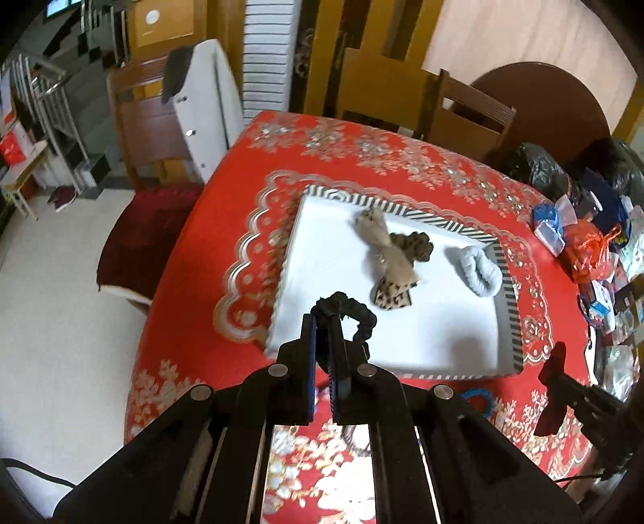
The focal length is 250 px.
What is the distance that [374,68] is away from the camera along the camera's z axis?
0.693 metres

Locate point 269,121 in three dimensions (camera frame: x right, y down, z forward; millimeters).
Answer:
(-111, -317, 483)

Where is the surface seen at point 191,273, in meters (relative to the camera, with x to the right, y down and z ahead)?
(-0.156, 0.012, 0.276)

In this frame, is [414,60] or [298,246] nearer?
[298,246]

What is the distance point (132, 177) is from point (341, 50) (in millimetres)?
929

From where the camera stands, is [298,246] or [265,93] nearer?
[298,246]

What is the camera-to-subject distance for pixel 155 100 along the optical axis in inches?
20.79

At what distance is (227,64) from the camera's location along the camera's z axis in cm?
53.1

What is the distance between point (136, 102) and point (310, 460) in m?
0.982

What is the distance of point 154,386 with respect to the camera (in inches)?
7.87

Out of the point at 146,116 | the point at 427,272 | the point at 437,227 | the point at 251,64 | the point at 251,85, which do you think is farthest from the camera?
the point at 251,85

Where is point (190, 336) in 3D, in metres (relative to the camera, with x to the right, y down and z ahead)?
(-0.141, 0.080, 0.238)

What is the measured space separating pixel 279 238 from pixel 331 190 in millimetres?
95

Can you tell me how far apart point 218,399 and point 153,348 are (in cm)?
22.8

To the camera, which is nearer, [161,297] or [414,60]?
[161,297]

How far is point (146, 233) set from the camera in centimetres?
65.1

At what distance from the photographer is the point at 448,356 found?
26.4cm

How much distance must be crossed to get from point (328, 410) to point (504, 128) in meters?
1.167

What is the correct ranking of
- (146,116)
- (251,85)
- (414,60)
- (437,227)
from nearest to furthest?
(437,227) < (146,116) < (414,60) < (251,85)

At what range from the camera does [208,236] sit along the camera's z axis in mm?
307

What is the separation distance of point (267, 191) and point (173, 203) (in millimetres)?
565

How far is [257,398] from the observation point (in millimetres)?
61

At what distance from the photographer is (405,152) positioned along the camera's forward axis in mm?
488
